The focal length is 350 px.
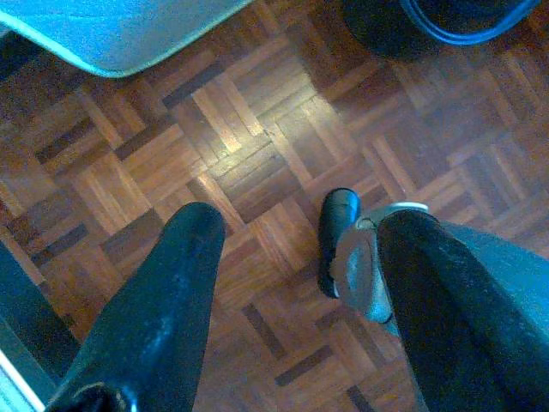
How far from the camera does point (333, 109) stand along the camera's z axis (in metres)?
0.63

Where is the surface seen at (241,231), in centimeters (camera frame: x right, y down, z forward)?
(-6.7, 4.5, 65.3)

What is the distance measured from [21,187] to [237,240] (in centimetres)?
42.8

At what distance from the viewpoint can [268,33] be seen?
2.014 ft

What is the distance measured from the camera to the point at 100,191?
65.0 cm

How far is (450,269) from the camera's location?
0.07 m

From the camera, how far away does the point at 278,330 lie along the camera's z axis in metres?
0.66

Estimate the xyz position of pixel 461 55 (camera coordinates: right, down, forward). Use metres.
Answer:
(0.331, -0.272, 0.609)

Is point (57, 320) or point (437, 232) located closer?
point (437, 232)

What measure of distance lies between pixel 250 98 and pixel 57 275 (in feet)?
1.67

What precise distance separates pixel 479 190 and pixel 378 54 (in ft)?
1.02

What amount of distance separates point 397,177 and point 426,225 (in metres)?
0.59

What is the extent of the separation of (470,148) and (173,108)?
55.1 centimetres

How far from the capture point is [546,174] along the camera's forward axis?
24.65 inches

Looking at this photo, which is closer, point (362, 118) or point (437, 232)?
point (437, 232)

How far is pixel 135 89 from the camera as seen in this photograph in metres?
0.63

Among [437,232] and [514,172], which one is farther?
[514,172]

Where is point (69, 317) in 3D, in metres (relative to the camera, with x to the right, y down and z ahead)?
(-0.409, 0.215, 0.673)

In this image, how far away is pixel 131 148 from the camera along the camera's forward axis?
25.30 inches

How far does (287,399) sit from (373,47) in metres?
0.68

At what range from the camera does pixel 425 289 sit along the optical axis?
74mm
